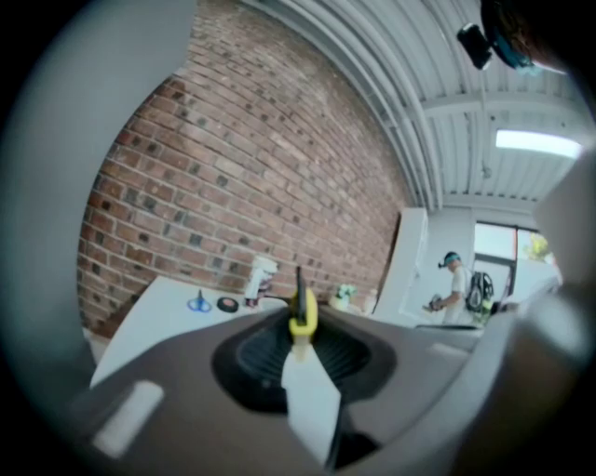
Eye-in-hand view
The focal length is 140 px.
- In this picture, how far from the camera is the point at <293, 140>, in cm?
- The camera is 59.4 cm from the point at <293, 140>.
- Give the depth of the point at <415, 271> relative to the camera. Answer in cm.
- About 127.9 cm.
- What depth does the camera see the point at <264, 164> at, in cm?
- Maybe 53.7 cm.
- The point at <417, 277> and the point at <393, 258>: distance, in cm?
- Estimated: 91.6 cm.
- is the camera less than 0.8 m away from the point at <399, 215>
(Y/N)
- N.
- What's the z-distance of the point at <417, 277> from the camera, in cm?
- About 170.8 cm.
